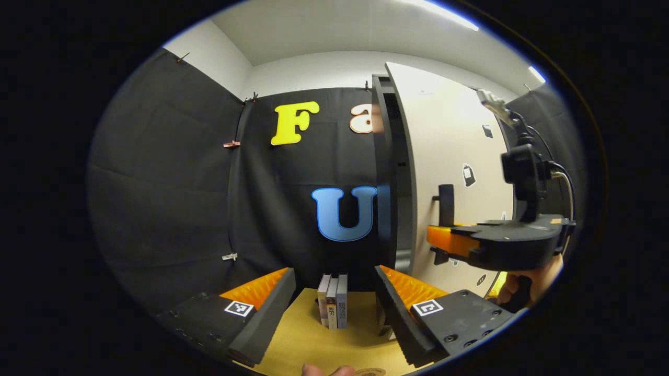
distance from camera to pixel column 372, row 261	75.5 centimetres.
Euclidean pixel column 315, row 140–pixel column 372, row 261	77.0 centimetres.
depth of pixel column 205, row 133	61.1 centimetres.
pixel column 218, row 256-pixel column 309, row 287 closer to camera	Pixel column 218, row 256.
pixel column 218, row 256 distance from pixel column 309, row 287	52.6 centimetres.
